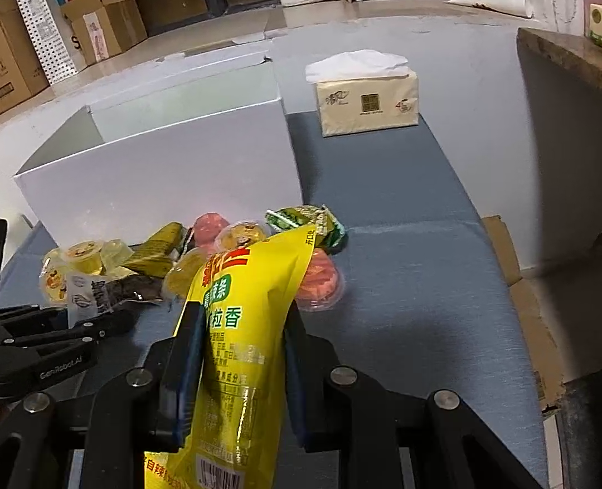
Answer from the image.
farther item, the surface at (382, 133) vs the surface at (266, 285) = surface at (382, 133)
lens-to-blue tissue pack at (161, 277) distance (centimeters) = not visible
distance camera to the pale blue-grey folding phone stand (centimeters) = not in the image
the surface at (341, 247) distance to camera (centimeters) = 29
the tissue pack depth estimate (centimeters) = 40
